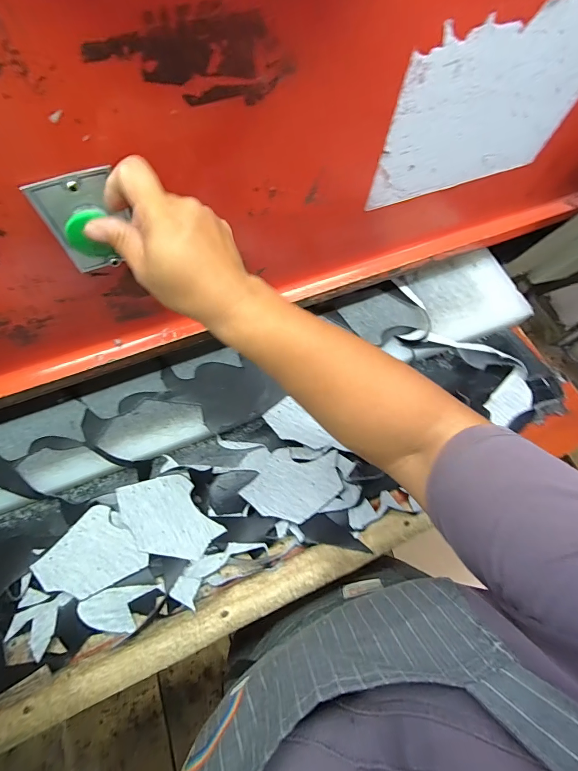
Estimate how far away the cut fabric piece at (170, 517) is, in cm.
44.8
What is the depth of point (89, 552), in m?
0.425
